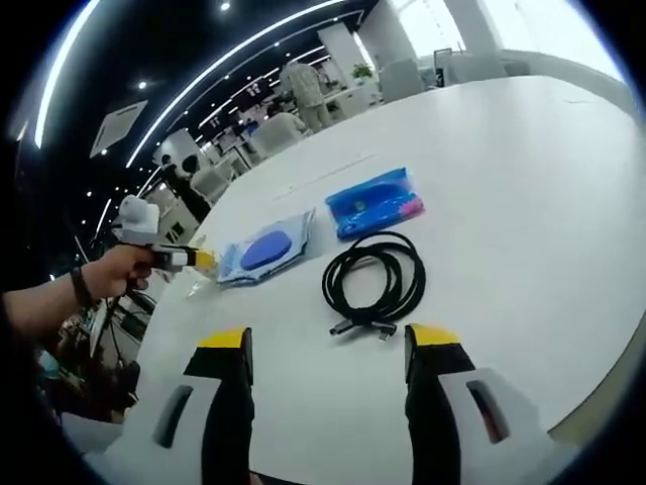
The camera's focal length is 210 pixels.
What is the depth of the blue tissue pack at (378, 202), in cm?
31.0
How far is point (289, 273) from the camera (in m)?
0.312
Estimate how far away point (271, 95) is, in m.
2.509
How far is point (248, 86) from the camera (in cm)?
238.1
